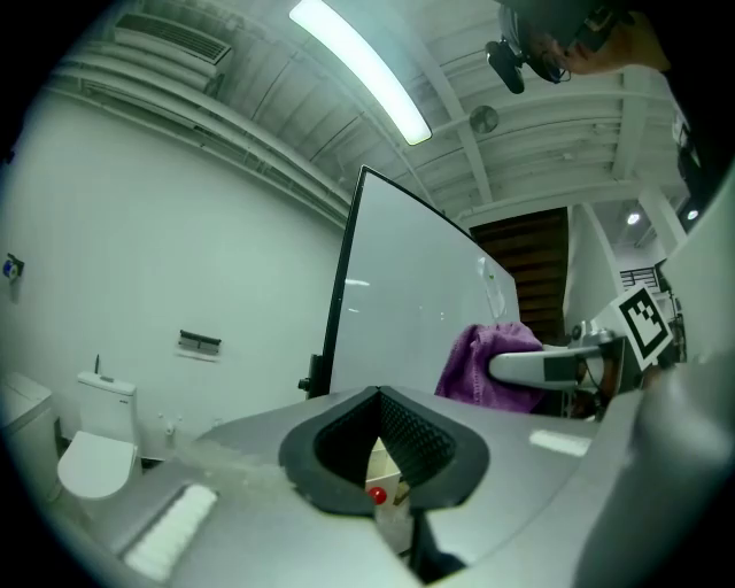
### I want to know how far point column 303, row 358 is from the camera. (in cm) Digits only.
146.7

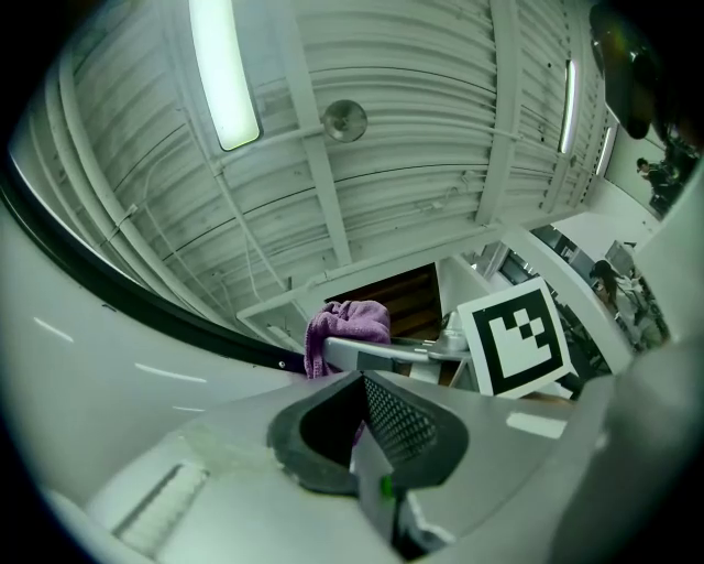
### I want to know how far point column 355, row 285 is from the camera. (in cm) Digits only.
146.9

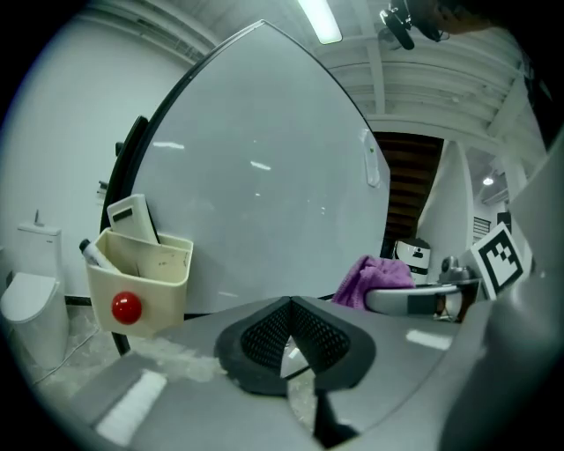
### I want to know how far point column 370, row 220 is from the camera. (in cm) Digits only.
62.9

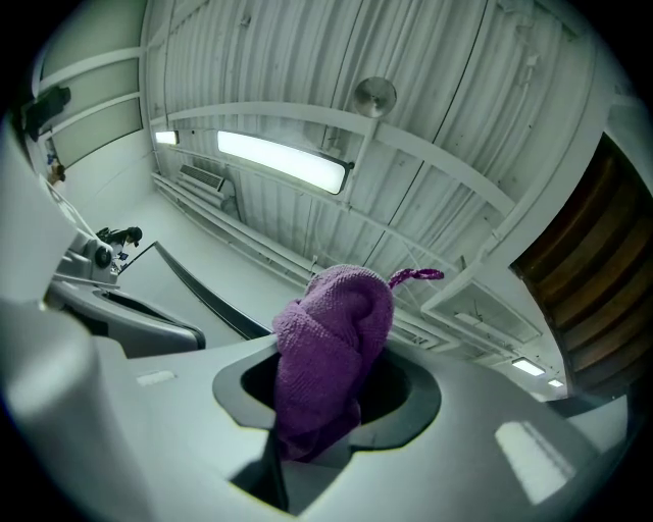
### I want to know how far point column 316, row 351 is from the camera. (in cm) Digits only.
5.8

